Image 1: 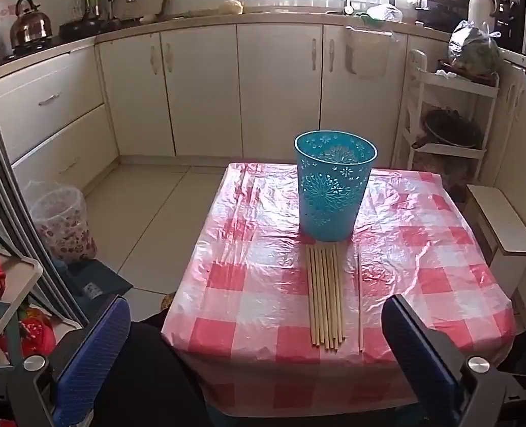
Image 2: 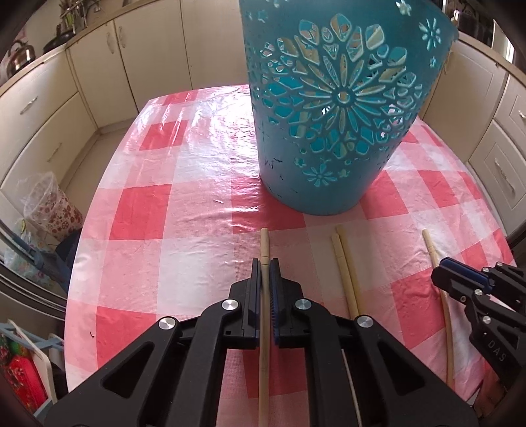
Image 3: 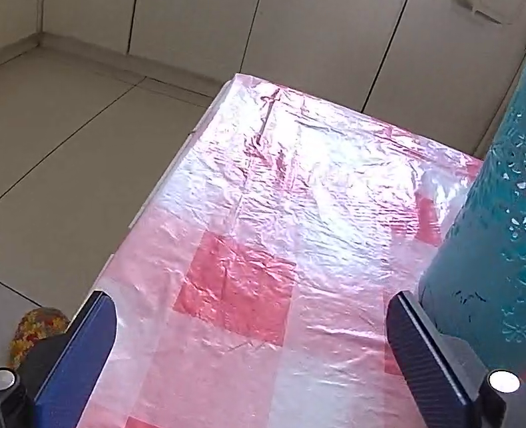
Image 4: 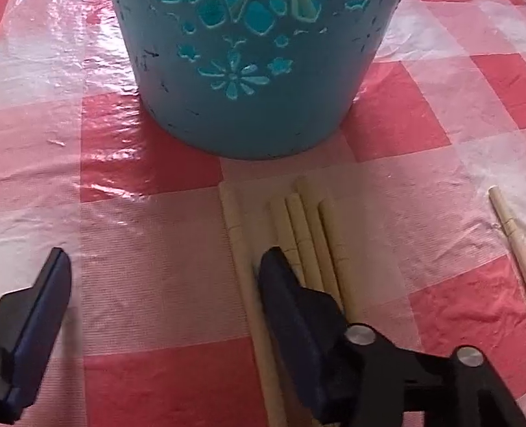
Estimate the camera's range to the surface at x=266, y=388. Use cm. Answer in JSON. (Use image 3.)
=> {"value_cm": 17.0}
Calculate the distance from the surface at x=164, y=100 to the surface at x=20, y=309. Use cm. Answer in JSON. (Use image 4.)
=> {"value_cm": 9.0}
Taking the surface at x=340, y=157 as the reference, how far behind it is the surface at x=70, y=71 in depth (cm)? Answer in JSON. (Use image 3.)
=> {"value_cm": 82.6}
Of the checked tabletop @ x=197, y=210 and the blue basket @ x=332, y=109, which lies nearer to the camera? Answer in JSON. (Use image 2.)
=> {"value": "blue basket"}
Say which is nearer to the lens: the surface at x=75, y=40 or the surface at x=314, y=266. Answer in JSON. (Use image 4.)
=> {"value": "surface at x=314, y=266"}
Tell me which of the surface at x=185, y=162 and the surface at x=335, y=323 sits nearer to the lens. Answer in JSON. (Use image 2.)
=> {"value": "surface at x=335, y=323"}
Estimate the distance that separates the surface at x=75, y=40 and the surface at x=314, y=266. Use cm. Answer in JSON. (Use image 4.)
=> {"value_cm": 16.3}
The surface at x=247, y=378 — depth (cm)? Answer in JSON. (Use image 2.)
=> {"value_cm": 9.0}
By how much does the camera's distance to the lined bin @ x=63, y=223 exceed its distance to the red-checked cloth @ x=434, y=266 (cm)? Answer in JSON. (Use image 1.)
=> {"value_cm": 45.4}
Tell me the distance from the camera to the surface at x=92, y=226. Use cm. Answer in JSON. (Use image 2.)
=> {"value_cm": 13.9}
